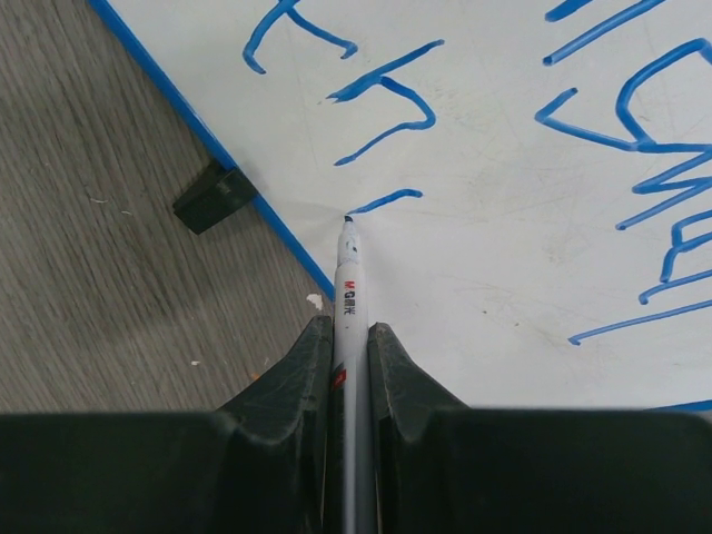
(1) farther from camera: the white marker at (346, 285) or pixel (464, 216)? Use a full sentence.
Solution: Of the two, the white marker at (346, 285) and pixel (464, 216), the farther is pixel (464, 216).
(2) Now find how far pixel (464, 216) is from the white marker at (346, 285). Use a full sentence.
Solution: The real-world distance between the white marker at (346, 285) and pixel (464, 216) is approximately 0.058 m.
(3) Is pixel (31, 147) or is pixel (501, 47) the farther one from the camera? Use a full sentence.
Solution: Of pixel (31, 147) and pixel (501, 47), the one farther from the camera is pixel (31, 147).
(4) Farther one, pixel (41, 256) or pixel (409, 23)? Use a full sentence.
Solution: Between pixel (41, 256) and pixel (409, 23), the more distant from the lens is pixel (41, 256).
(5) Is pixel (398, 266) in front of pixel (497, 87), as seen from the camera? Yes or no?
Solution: no
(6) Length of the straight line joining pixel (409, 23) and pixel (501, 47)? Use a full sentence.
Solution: The vector from pixel (409, 23) to pixel (501, 47) has a length of 0.027 m.
